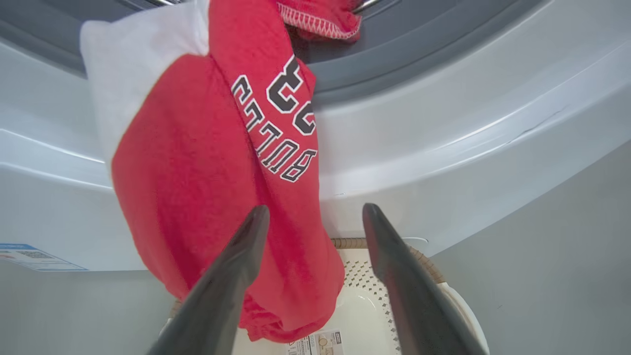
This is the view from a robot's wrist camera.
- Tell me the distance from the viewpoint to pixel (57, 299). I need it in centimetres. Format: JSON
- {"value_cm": 32.5}
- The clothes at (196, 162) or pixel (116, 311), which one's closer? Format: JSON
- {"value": "clothes at (196, 162)"}
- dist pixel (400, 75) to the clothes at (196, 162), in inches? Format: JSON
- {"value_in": 4.9}
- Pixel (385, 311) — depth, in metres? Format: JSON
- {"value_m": 0.374}
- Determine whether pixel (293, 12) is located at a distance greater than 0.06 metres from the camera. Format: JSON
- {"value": true}
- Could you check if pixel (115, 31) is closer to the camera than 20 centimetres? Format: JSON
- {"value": true}
